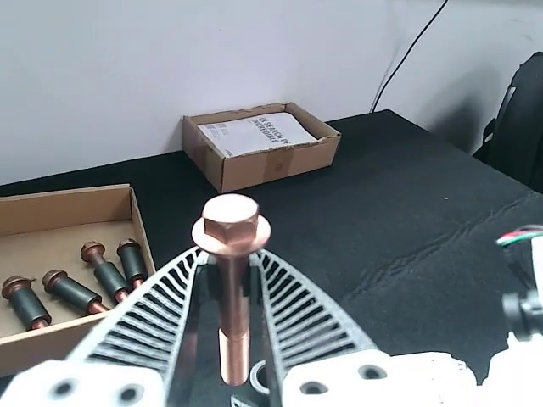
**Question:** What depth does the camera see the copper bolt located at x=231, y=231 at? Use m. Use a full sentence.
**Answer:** From the viewpoint of this photo, the copper bolt located at x=231, y=231 is 0.111 meters away.

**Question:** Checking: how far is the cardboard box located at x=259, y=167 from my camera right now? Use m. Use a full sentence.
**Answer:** The z-distance from the camera to the cardboard box located at x=259, y=167 is 0.495 meters.

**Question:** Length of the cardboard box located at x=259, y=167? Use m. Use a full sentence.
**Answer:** Based on the photo, the length of the cardboard box located at x=259, y=167 is estimated at 0.224 meters.

